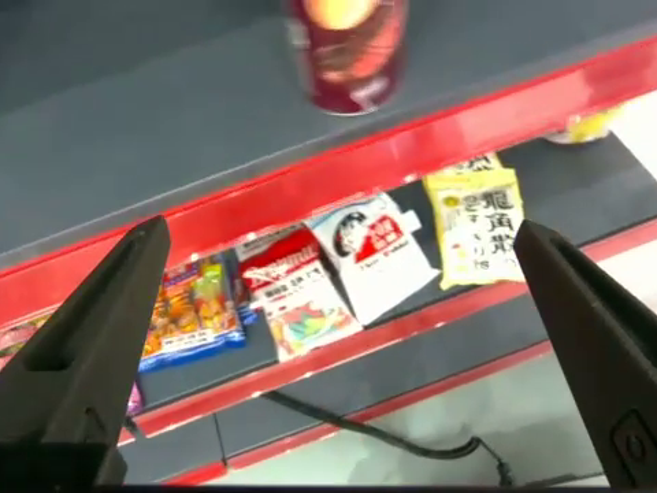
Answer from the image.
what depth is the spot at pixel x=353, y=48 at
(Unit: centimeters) 24.6
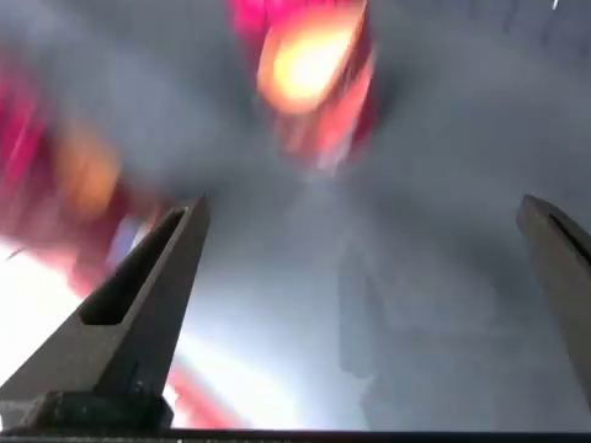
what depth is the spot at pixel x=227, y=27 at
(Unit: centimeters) 30.8
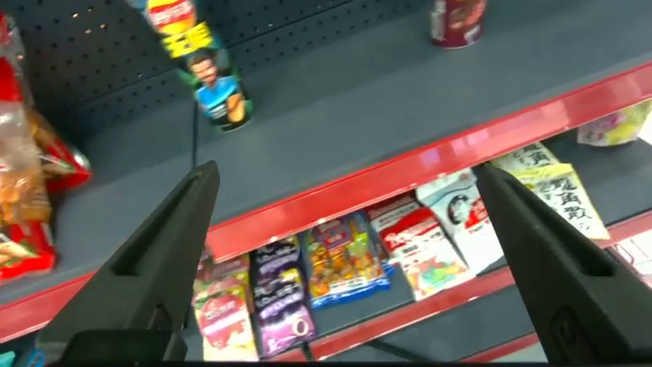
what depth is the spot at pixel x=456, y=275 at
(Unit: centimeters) 65.2
